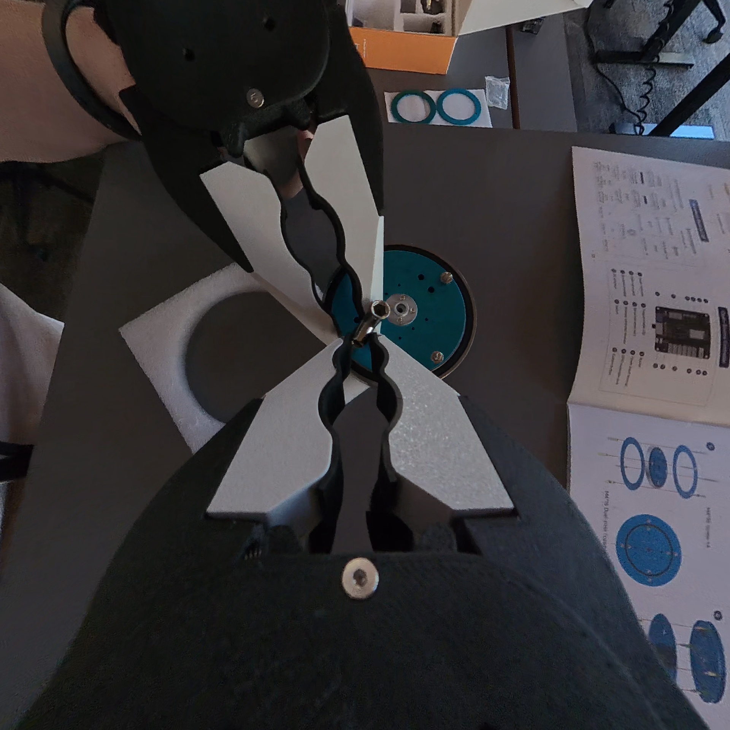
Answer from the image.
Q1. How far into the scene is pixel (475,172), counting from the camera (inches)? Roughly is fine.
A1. 9 inches

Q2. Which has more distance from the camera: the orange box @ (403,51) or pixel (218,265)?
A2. the orange box @ (403,51)

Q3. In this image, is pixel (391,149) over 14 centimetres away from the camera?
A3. yes

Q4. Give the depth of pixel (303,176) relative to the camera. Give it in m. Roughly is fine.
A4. 0.13 metres

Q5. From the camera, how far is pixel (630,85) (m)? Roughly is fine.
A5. 1.80 metres

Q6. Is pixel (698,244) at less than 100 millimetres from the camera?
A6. no

